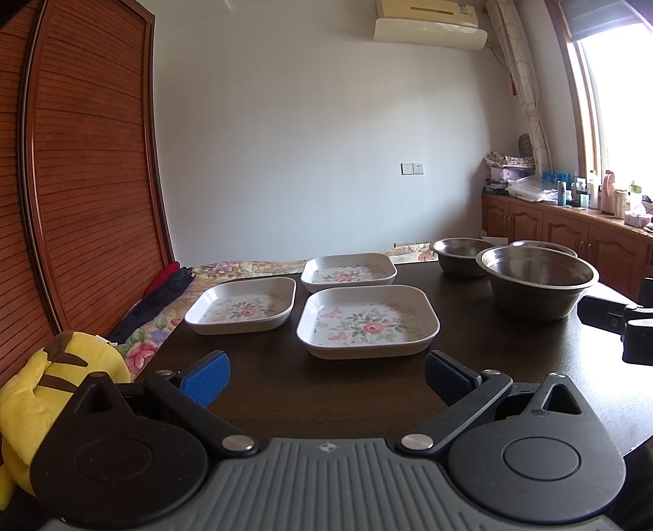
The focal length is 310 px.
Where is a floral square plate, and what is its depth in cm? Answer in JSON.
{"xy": [368, 321], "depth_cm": 35.3}
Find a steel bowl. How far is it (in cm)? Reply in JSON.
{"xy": [525, 290], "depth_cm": 28.2}
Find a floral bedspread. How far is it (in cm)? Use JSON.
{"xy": [139, 349], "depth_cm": 69.8}
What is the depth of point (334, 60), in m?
1.793
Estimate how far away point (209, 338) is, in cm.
35.3
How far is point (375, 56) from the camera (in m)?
1.786
